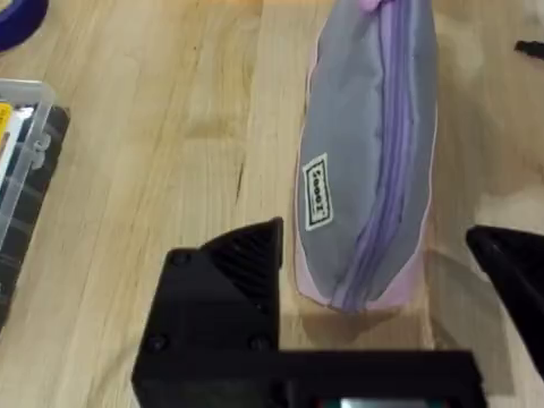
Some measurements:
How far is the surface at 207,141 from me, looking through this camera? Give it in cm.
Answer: approximately 30.8 centimeters
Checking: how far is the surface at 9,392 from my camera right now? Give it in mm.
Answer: approximately 249 millimeters
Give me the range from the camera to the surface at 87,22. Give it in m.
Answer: approximately 0.361 meters
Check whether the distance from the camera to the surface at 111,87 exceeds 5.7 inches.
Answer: yes
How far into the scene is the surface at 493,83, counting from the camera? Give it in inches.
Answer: approximately 12.4 inches
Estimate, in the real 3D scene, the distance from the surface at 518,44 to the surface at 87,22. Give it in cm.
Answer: approximately 35.6 centimeters
